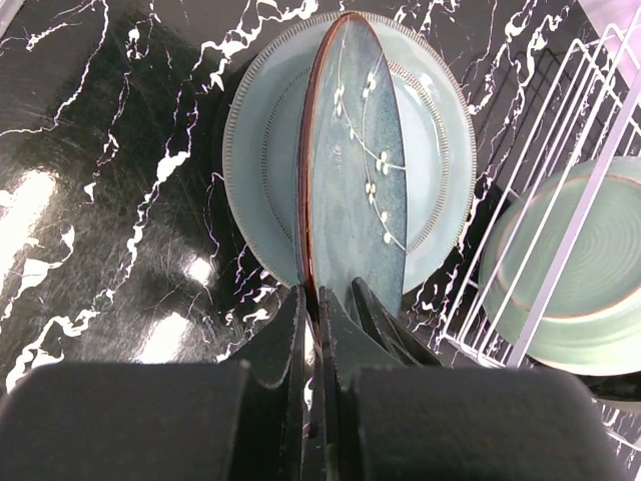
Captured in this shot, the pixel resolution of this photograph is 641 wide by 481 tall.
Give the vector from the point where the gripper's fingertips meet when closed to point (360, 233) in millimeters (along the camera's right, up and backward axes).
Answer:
(22, 25, -59)

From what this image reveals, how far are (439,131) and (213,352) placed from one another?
25.7 centimetres

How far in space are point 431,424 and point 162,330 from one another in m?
0.287

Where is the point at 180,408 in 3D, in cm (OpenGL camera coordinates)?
(-1.3, -1.6, -3.7)

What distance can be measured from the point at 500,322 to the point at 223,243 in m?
0.255

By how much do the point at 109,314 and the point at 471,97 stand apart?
0.380 metres

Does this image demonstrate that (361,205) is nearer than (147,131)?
Yes

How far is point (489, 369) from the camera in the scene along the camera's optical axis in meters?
0.035

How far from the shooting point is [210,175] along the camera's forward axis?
288mm

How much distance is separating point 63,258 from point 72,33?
0.140 metres

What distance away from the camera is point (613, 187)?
32.3cm

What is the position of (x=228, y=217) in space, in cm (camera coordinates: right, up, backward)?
(-7.1, 2.0, -29.9)

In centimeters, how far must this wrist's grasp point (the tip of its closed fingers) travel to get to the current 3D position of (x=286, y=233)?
12.4

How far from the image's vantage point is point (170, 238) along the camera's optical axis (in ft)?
0.925

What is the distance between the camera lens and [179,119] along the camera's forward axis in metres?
0.272

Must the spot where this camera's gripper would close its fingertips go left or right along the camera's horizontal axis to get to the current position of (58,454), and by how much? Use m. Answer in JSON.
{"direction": "left", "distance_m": 0.018}

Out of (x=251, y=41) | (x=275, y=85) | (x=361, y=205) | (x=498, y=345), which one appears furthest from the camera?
(x=498, y=345)

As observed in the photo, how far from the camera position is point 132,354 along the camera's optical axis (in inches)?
11.10

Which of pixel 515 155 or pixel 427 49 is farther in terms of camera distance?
pixel 515 155

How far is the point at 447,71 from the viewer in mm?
303

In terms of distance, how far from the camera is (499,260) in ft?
1.233

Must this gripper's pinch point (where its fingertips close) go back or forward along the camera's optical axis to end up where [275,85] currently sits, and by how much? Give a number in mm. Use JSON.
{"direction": "forward", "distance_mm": 104}

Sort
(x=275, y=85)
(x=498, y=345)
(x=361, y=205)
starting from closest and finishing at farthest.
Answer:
1. (x=361, y=205)
2. (x=275, y=85)
3. (x=498, y=345)

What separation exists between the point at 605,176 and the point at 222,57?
0.328m

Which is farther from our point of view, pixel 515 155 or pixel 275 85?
pixel 515 155

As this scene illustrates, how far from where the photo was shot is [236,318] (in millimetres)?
315

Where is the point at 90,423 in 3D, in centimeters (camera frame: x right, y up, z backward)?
(-1.9, -1.4, -3.1)
